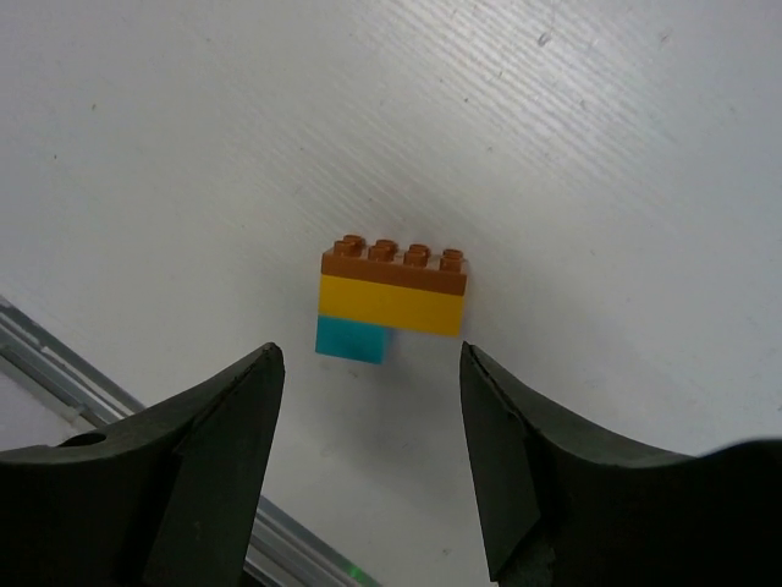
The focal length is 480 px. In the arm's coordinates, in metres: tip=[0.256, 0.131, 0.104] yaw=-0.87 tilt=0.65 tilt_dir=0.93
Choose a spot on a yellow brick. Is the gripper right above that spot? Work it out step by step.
Yellow brick: pixel (381, 305)
Going straight down, the gripper lands at: (401, 302)
Error right in the picture: about -0.009 m
Error up in the picture: about -0.001 m
Picture right, in the arm's axes = (cos(yaw), sin(yaw)) = (cos(-0.87), sin(-0.87)) = (0.645, -0.764)
Picture up, in the arm's axes = (-sin(yaw), cos(yaw)) = (0.764, 0.645)
Move = error right * picture right + error up * picture up = -0.009 * (0.645, -0.764) + (-0.001) * (0.764, 0.645) = (-0.007, 0.006) m
Target = tip + move = (0.256, 0.131) + (-0.007, 0.006) = (0.249, 0.137) m
Length of the move = sqrt((-0.007)^2 + 0.006^2) = 0.009 m
Lined up (within 0.02 m)? 0.009 < 0.02, so yes
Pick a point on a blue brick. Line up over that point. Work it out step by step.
Blue brick: pixel (346, 339)
Going straight down, the gripper lands at: (401, 302)
Error right in the picture: about -0.025 m
Error up in the picture: about -0.019 m
Picture right, in the arm's axes = (cos(yaw), sin(yaw)) = (cos(-0.87), sin(-0.87)) = (0.645, -0.764)
Picture up, in the arm's axes = (-sin(yaw), cos(yaw)) = (0.764, 0.645)
Move = error right * picture right + error up * picture up = -0.025 * (0.645, -0.764) + (-0.019) * (0.764, 0.645) = (-0.031, 0.007) m
Target = tip + move = (0.256, 0.131) + (-0.031, 0.007) = (0.225, 0.138) m
Length of the move = sqrt((-0.031)^2 + 0.007^2) = 0.032 m
Lined up already (within 0.02 m)? 0.032 >= 0.02, so no
